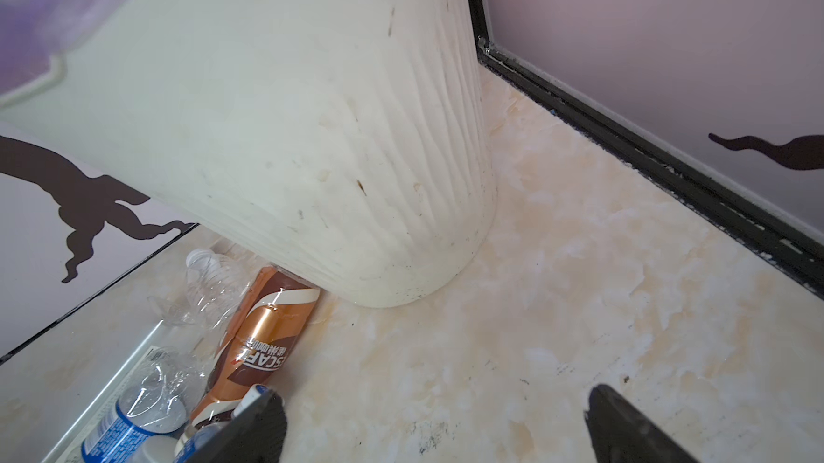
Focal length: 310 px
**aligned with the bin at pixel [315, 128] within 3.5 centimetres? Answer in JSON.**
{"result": false}

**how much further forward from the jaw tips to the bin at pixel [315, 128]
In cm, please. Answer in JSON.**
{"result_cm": 7.3}

